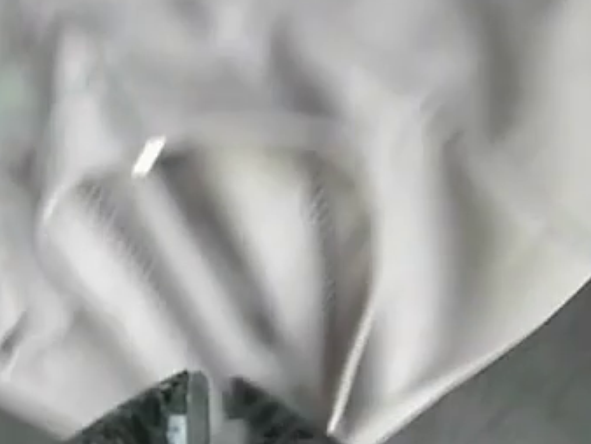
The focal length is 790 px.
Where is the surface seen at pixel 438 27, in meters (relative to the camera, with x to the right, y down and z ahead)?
(0.029, -0.040, 0.167)

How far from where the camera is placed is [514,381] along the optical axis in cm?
20.1

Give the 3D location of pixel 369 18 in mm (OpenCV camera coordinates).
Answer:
(15, -41, 165)

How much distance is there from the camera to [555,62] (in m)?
0.17

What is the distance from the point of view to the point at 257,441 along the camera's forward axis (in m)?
0.12

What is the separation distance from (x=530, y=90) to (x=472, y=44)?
0.59 inches

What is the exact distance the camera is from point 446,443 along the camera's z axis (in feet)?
0.68

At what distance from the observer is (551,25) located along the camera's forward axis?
0.17m

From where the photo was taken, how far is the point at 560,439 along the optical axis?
0.678 feet

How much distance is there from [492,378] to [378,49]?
0.09 metres

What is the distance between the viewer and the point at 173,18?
161mm

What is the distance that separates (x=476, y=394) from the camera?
7.95 inches

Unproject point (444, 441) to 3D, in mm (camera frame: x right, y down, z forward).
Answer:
(39, 58, 206)

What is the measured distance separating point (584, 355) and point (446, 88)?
81 millimetres

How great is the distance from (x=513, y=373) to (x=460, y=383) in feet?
0.04

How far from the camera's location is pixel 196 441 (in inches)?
4.79
